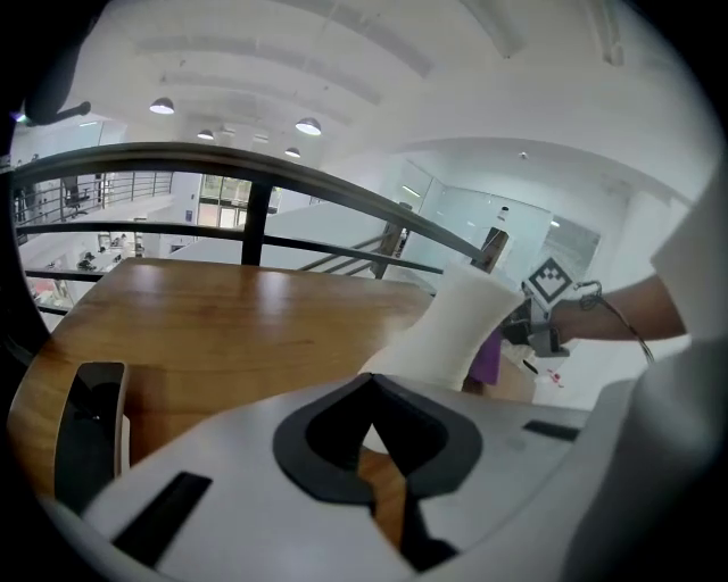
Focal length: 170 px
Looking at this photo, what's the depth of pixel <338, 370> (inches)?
Approximately 9.3 inches.
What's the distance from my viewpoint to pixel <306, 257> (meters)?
Approximately 1.952 meters.
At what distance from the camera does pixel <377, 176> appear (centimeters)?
Approximately 287.4 centimeters.
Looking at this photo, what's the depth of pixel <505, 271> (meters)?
Approximately 2.635 meters.
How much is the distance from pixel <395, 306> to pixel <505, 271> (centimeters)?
Approximately 328.4 centimeters.
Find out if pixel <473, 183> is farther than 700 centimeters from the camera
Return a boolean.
False
